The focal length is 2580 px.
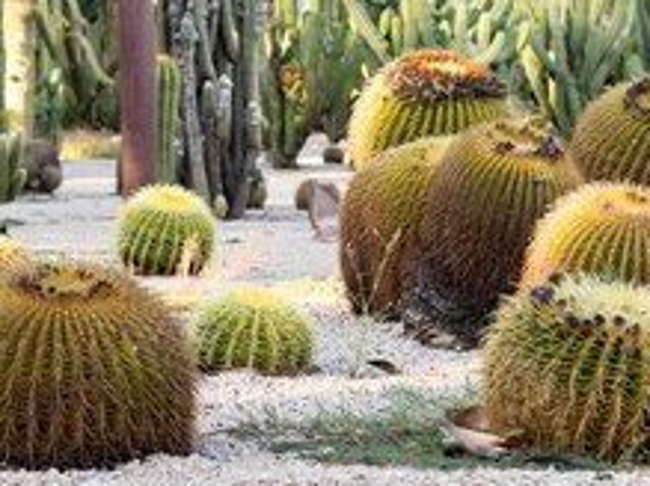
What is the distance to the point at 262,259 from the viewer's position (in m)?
11.8

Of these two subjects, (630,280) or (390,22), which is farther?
(390,22)

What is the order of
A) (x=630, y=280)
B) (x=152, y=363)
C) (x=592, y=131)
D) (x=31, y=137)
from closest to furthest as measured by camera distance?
(x=152, y=363) → (x=630, y=280) → (x=592, y=131) → (x=31, y=137)

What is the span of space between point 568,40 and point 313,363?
35.4 ft

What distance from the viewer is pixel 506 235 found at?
8.70 meters

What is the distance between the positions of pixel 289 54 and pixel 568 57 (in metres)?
3.08

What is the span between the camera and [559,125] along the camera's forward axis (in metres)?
18.6

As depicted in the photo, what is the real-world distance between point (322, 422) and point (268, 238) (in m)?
5.98

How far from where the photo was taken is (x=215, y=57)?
1408 cm

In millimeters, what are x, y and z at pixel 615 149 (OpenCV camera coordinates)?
(1064, -342, 9445)

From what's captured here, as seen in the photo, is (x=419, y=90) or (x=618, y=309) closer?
(x=618, y=309)

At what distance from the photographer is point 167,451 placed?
6364 millimetres

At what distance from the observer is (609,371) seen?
6.38 metres

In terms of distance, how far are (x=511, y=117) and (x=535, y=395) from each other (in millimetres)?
3852

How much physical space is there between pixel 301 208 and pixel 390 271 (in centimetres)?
514

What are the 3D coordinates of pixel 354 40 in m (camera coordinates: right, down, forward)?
(0.23, -1.59, 20.19)

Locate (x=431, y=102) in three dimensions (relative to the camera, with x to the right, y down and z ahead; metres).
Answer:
(0.42, -0.55, 10.11)

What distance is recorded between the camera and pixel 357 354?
838 centimetres

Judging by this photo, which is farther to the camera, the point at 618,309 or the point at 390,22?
the point at 390,22

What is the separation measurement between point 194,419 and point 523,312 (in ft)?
2.87

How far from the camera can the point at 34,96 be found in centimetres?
1848

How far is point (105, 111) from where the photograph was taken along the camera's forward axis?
23.2 m

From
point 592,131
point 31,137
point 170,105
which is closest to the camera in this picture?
point 592,131
